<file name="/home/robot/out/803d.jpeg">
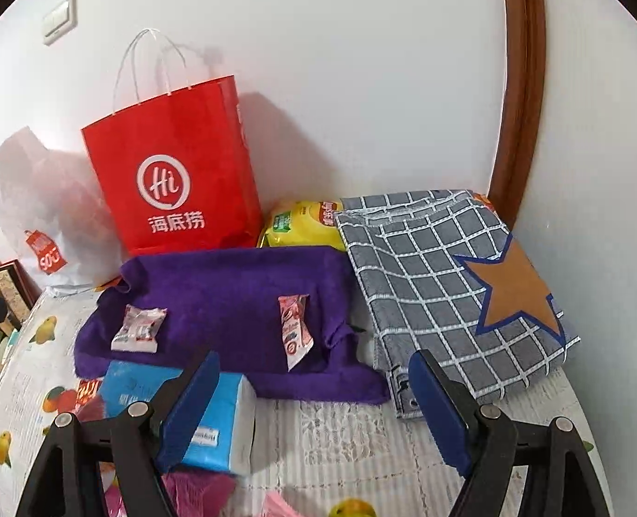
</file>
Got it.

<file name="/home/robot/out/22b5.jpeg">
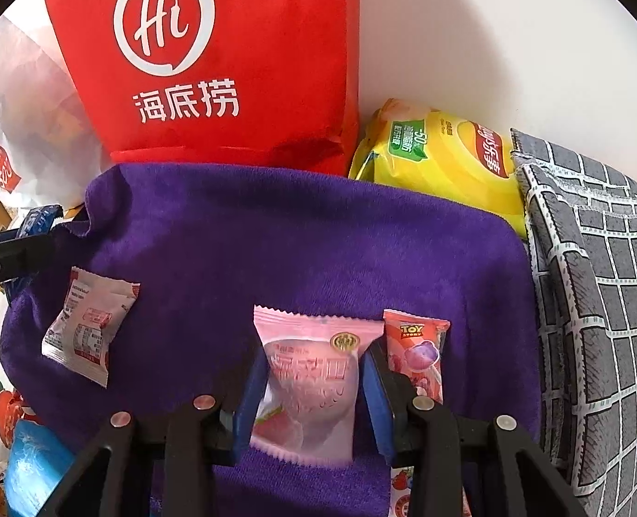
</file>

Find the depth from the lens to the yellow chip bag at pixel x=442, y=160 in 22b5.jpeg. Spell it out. eighteen centimetres
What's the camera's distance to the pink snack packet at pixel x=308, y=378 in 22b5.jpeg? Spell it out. ten centimetres
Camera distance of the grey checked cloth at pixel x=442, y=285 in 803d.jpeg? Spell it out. thirty-four centimetres
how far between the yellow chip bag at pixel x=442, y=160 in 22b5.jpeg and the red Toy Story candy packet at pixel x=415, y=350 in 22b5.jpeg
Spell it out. thirteen centimetres
